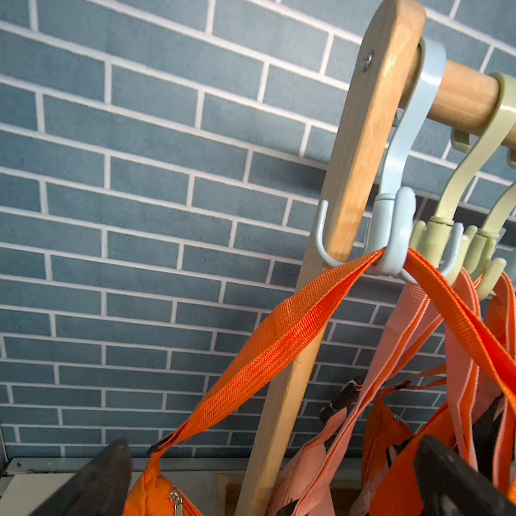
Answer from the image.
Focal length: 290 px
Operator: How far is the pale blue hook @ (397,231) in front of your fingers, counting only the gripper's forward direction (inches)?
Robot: 3.2 inches
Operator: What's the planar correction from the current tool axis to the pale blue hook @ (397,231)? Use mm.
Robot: Right by 64 millimetres and up by 40 millimetres
